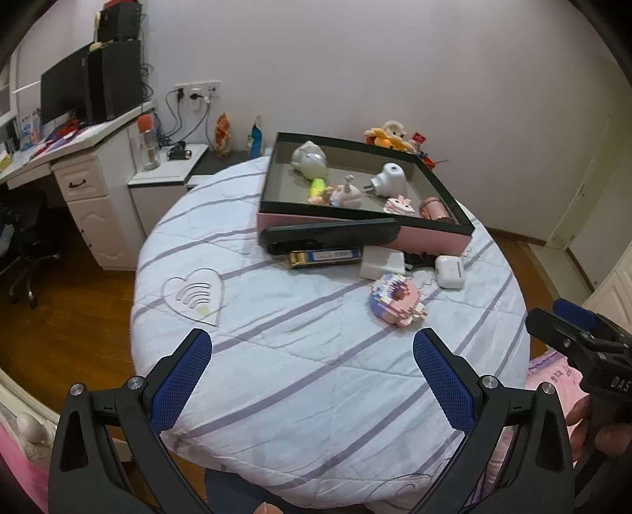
Roughly how far is the spot at x=138, y=122 from the spot at x=129, y=309 in the actual scene?
The distance is about 0.828 metres.
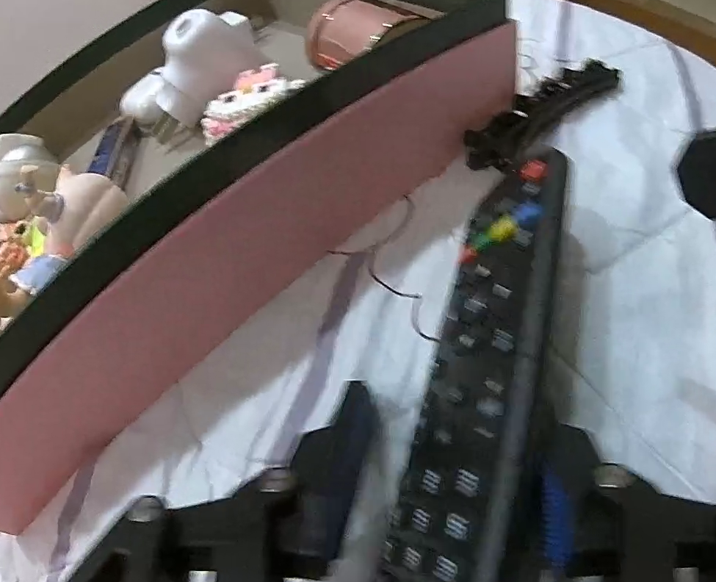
Roughly how far is the spot at x=308, y=408 from the spot at x=124, y=270 in the actual scene?
The distance is about 0.064 metres.
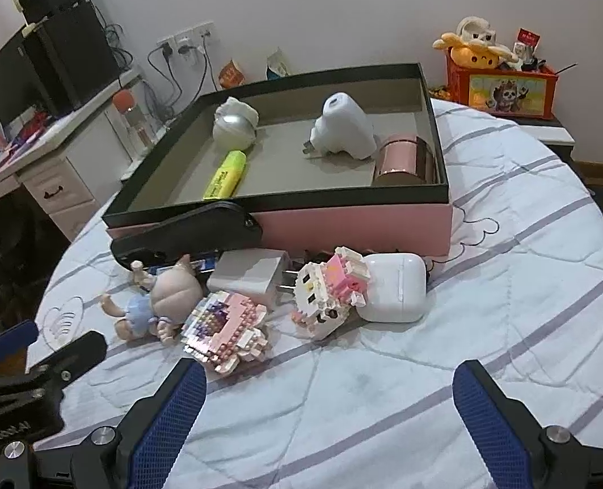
Roughly how far is the spot at x=170, y=109 from the spot at x=511, y=12 in the actual scene?
The distance is about 1.320 metres.
